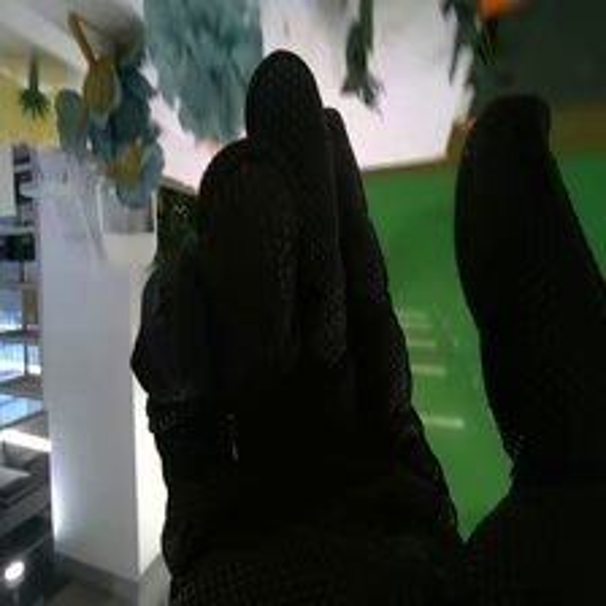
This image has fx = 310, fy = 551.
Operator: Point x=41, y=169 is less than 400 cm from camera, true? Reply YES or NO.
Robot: YES.
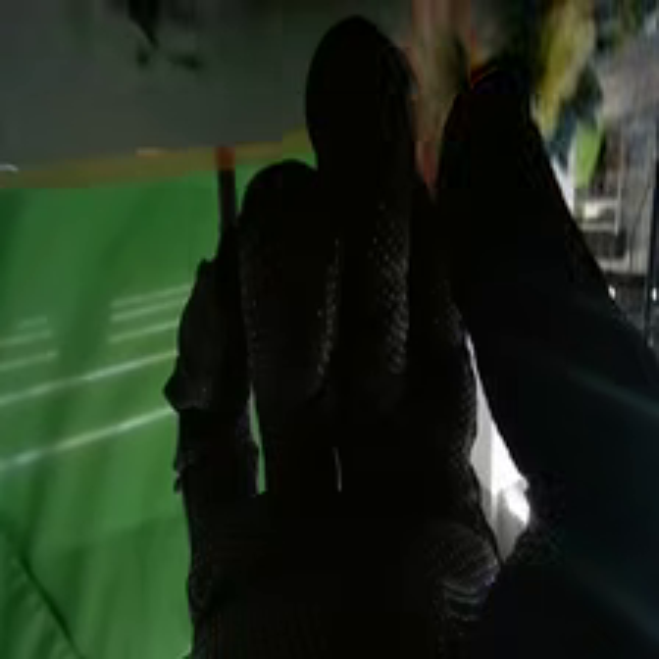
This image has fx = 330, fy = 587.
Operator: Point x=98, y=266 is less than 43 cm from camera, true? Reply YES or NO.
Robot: NO.
